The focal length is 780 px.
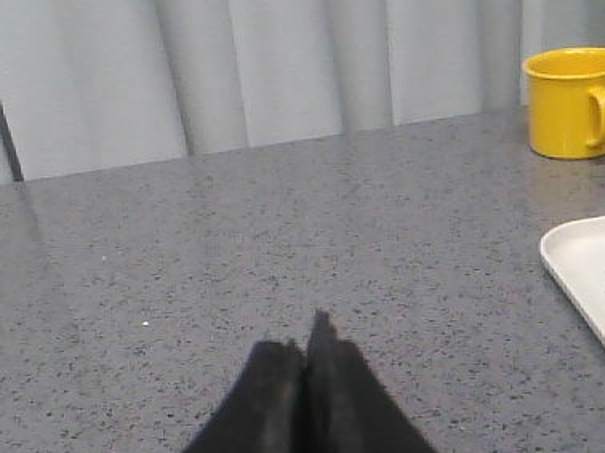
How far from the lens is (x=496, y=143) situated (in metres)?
0.65

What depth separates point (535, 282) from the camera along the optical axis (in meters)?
0.45

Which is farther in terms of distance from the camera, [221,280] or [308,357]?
[221,280]

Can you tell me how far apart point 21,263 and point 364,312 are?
0.26 meters

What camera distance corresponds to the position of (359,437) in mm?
84

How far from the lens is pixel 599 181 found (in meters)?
0.56

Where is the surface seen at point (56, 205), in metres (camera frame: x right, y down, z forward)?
(-0.203, -0.017, 0.652)

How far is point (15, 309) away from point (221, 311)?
0.14m

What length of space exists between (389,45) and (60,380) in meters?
0.42

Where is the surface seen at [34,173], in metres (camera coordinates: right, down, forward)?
(-0.241, -0.048, 0.710)

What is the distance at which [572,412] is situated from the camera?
0.35 m

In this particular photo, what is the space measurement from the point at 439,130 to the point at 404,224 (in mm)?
188

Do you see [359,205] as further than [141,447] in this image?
Yes

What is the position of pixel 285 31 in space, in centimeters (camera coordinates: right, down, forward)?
(-1.4, -16.8, 67.5)

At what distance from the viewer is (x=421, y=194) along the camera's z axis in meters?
0.58

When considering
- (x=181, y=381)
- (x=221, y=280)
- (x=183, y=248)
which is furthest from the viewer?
(x=183, y=248)

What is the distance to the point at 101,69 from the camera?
674mm

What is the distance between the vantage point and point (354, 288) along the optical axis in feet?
1.53

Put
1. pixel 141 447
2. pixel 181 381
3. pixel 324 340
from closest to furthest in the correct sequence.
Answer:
1. pixel 324 340
2. pixel 141 447
3. pixel 181 381

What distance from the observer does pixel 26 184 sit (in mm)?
705

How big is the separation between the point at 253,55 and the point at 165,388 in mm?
363

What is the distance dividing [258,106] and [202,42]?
0.07m

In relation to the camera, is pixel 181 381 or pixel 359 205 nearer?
pixel 181 381
